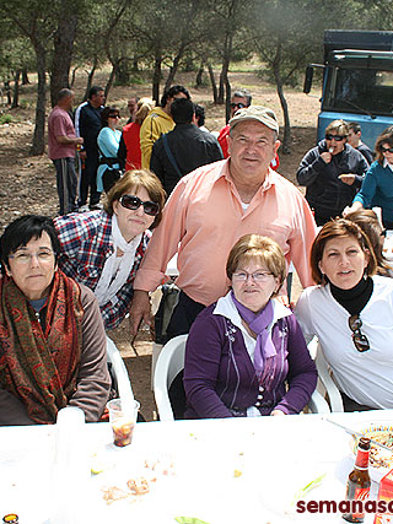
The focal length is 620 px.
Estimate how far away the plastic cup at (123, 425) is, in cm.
220.7
